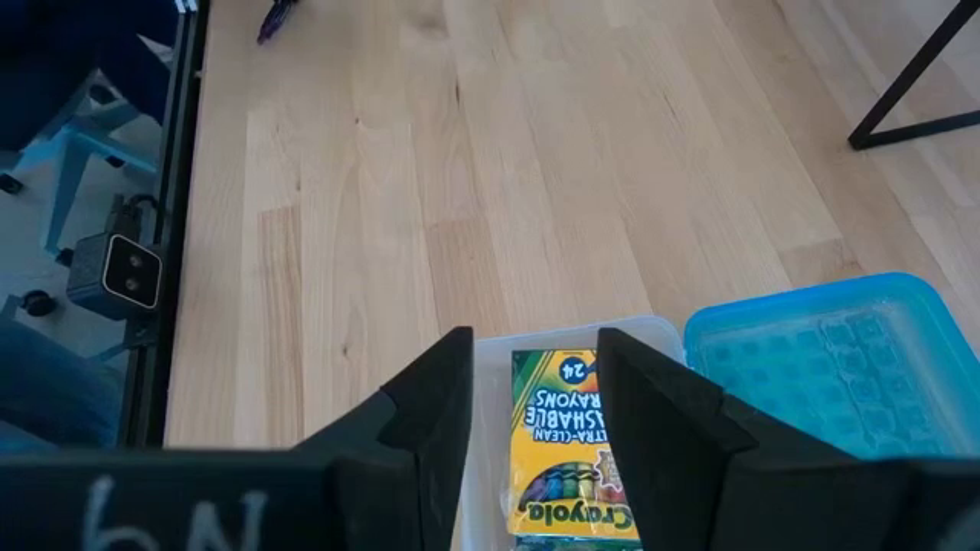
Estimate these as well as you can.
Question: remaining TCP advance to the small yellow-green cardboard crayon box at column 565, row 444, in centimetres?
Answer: Around 11.7 centimetres forward.

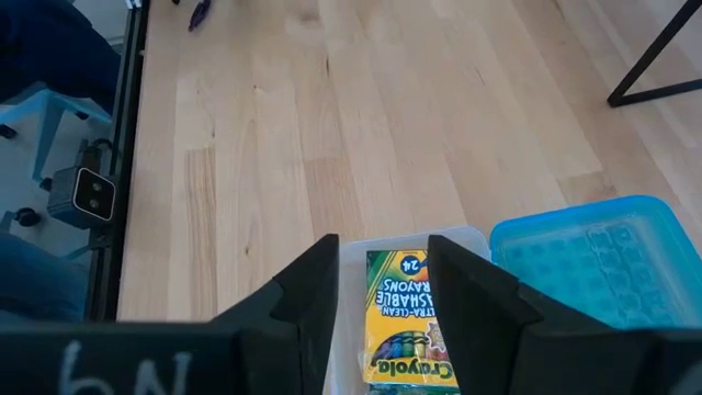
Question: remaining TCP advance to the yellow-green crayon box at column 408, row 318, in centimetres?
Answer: Around 11.7 centimetres forward.

